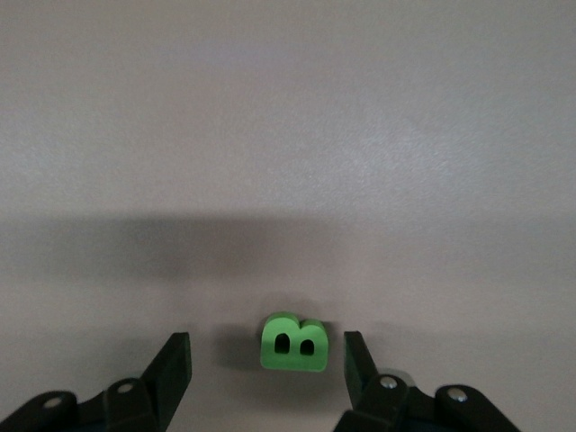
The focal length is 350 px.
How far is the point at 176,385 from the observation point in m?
0.137

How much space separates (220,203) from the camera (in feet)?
0.541

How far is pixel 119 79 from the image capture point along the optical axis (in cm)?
16.3

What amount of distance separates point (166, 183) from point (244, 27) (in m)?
0.082

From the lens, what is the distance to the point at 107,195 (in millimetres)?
165

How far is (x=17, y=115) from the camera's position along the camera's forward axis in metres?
0.163

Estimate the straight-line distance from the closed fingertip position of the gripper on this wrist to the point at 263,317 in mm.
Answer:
12

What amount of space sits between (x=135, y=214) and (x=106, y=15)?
0.094m

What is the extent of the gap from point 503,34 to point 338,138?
0.301ft

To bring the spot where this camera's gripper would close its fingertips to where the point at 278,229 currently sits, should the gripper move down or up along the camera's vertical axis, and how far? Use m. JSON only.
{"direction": "up", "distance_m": 0.054}

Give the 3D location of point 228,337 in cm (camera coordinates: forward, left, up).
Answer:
(16.7, 3.0, -5.8)

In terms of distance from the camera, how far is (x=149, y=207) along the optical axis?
16.5 centimetres

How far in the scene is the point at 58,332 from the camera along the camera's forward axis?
16.7 cm

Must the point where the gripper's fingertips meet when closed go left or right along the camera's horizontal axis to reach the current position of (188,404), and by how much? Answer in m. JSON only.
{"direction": "left", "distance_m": 0.039}

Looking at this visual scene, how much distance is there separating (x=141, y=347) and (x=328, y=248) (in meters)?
0.102

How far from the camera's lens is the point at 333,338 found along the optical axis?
0.549ft

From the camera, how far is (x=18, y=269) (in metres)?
0.166

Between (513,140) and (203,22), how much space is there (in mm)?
156

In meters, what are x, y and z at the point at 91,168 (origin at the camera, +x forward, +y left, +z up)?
(0.164, 0.094, 0.023)

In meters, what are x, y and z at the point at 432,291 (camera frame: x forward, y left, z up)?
(0.167, -0.068, -0.035)

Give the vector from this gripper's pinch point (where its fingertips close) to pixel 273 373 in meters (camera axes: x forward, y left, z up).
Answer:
(0.004, -0.003, -0.016)

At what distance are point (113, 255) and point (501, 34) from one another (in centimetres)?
21.1
